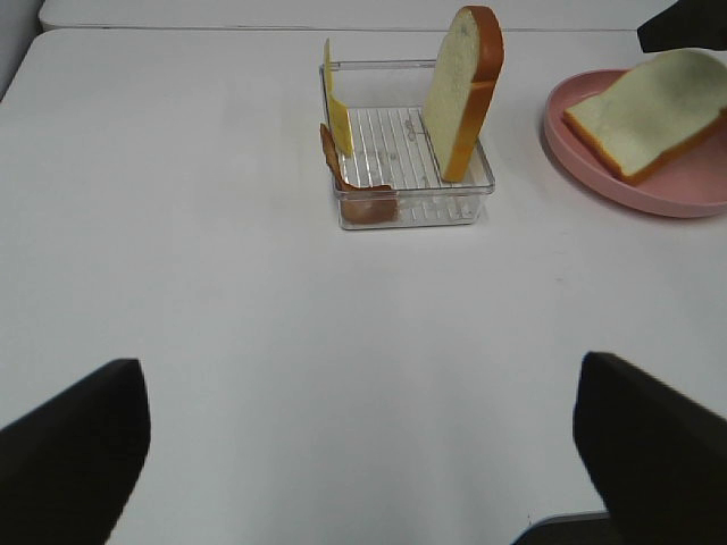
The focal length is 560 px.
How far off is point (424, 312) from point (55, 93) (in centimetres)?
44.3

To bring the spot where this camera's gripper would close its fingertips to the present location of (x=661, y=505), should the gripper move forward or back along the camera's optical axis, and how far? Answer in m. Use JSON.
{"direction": "back", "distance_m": 0.029}

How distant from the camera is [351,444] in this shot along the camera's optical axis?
1.183ft

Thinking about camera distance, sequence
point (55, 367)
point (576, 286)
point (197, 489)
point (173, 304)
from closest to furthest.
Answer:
1. point (197, 489)
2. point (55, 367)
3. point (173, 304)
4. point (576, 286)

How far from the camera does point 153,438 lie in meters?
0.357

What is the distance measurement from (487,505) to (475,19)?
0.359 metres

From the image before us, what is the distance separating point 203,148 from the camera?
53.9cm

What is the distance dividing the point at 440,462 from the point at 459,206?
0.703 feet

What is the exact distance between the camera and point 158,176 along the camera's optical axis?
510 millimetres

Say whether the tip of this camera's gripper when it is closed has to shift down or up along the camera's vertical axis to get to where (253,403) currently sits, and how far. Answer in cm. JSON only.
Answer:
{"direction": "down", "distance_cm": 7.2}

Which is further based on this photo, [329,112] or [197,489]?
[329,112]

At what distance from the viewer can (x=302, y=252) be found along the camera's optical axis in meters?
0.464

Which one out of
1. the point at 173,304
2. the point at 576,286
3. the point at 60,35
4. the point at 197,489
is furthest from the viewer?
the point at 60,35

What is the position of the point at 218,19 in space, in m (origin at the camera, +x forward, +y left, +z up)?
(0.694, 0.175, 0.280)

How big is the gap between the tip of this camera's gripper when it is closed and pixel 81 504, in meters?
0.055

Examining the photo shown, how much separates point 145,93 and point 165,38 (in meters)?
0.111

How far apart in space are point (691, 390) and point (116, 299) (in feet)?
1.386

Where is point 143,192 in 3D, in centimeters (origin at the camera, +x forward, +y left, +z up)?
(49.6, 19.2, 4.9)

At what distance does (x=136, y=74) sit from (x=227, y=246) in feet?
0.893

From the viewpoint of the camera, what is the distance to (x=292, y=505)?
1.100 feet

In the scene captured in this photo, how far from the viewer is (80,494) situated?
3.69 inches

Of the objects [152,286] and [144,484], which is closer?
[144,484]

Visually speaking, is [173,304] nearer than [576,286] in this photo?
Yes

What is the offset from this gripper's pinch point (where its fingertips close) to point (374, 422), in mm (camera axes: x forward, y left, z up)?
(250, -9, -84)

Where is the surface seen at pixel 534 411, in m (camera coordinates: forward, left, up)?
(0.383, -0.118, -0.111)

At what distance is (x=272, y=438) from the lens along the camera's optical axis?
1.183 ft

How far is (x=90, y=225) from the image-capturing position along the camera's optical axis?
46.8 centimetres
